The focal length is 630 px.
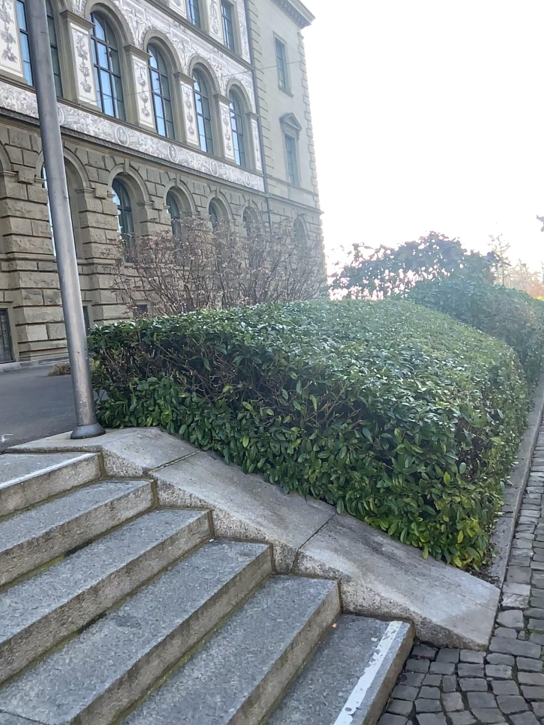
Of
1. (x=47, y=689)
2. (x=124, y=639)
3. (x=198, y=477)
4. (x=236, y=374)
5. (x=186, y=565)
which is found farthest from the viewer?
(x=236, y=374)

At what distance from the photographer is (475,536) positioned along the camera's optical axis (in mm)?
3288

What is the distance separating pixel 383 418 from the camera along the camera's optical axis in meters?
3.47

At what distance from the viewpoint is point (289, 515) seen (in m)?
3.32

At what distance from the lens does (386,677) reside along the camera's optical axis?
7.95 feet

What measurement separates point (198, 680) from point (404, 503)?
1563 mm

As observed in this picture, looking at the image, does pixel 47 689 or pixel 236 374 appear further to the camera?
pixel 236 374

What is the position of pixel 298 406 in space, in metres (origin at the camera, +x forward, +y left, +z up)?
(3.60, -0.15, -0.26)

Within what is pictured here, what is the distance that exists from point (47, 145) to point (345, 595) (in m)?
3.01

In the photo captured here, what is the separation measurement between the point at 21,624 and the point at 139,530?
0.79 metres

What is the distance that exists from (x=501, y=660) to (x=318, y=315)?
2.66 meters

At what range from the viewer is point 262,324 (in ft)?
13.6

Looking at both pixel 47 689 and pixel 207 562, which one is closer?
pixel 47 689

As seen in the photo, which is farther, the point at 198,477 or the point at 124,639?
the point at 198,477

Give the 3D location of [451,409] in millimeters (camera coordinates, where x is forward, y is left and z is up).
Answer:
(3607, -1035, -273)

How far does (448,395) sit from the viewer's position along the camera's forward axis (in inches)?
150

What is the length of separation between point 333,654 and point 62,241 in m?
2.71

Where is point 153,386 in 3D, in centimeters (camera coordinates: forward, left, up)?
(403, 76, -15)

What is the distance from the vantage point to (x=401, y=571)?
10.1 ft

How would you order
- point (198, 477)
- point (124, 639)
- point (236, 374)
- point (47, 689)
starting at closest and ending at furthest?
point (47, 689)
point (124, 639)
point (198, 477)
point (236, 374)

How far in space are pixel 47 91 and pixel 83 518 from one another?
100 inches

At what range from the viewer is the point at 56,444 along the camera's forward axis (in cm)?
378

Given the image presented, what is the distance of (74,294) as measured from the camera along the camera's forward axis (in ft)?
12.6
